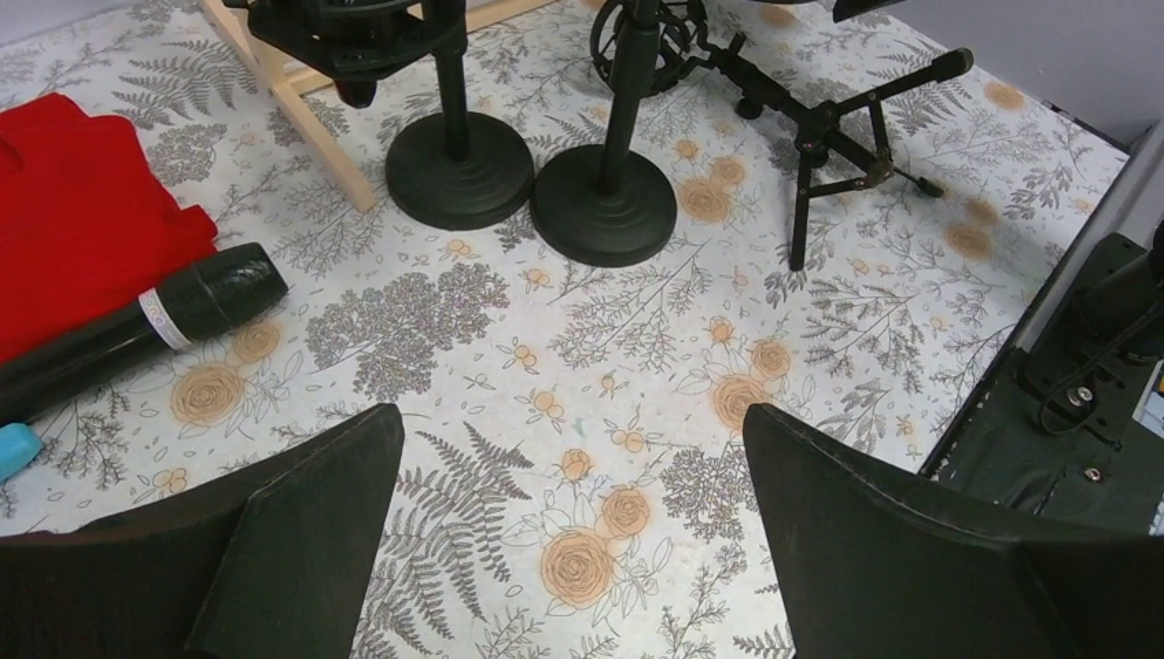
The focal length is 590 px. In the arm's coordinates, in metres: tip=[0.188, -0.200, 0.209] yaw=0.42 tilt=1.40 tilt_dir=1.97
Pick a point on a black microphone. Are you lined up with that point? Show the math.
Black microphone: at (216, 294)
Where the gripper would land, going straight down: (537, 553)
Offset right in the picture ≈ -0.191 m
Offset up in the picture ≈ 0.127 m
Picture right, in the arm's axes = (cos(yaw), sin(yaw)) = (cos(0.42), sin(0.42)) = (0.913, 0.408)
Picture up, in the arm's axes = (-sin(yaw), cos(yaw)) = (-0.408, 0.913)
Move = offset right × picture right + offset up × picture up = -0.191 × (0.913, 0.408) + 0.127 × (-0.408, 0.913) = (-0.226, 0.038) m
Target = tip + move = (0.188, -0.200) + (-0.226, 0.038) = (-0.038, -0.162) m
Length of the move = √((-0.226)² + 0.038²) = 0.229 m
Lined up (within 0.02 m)? 0.229 ≥ 0.02, so no
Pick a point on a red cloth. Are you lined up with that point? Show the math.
Red cloth: at (99, 234)
Where the gripper would land, going straight down: (537, 553)
Offset right in the picture ≈ -0.269 m
Offset up in the picture ≈ 0.165 m
Picture right, in the arm's axes = (cos(yaw), sin(yaw)) = (cos(0.42), sin(0.42)) = (0.913, 0.408)
Picture up, in the arm's axes = (-sin(yaw), cos(yaw)) = (-0.408, 0.913)
Move = offset right × picture right + offset up × picture up = -0.269 × (0.913, 0.408) + 0.165 × (-0.408, 0.913) = (-0.313, 0.041) m
Target = tip + move = (0.188, -0.200) + (-0.313, 0.041) = (-0.125, -0.159) m
Length of the move = √((-0.313)² + 0.041²) = 0.316 m
Lined up (within 0.02 m)? 0.316 ≥ 0.02, so no
